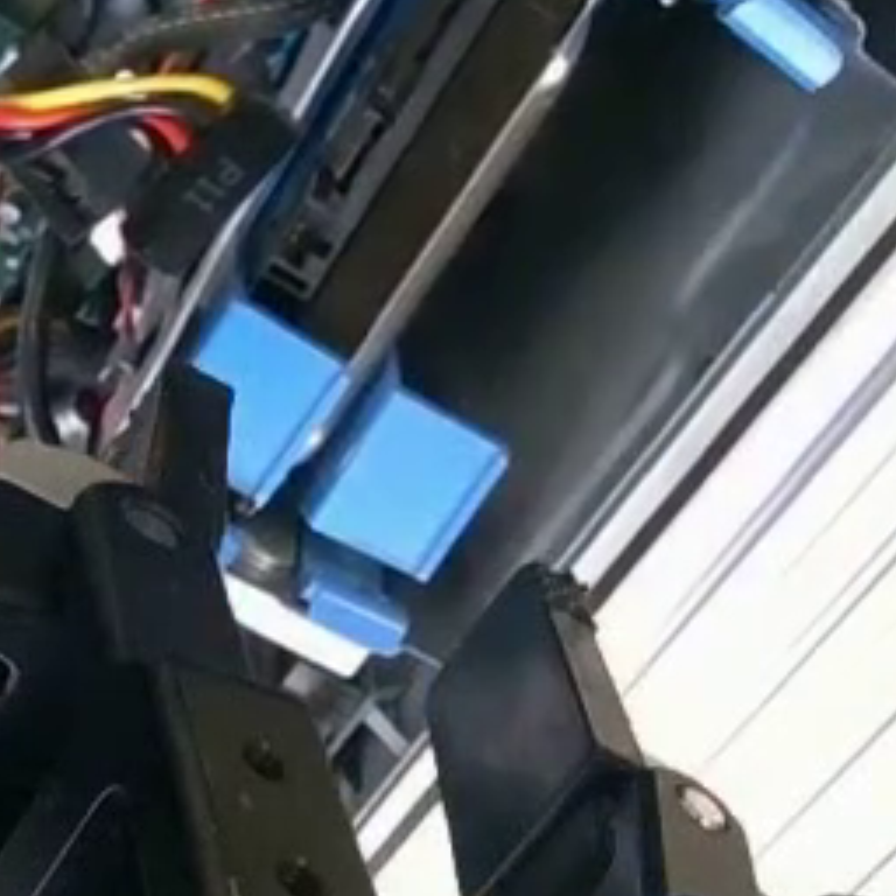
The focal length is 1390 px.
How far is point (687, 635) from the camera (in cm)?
41.6
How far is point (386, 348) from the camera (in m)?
0.21
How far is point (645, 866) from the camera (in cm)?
11.4
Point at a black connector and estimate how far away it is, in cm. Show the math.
Location: (176, 222)
Endpoints: (144, 257), (271, 108)
Size in pixels = sqrt((271 - 144)^2 + (257 - 108)^2) = 196 px
Real size: about 2.2 cm
Depth = focal length * real size / size in pixels = 1390 * 2.2 / 196 = 15.6 cm
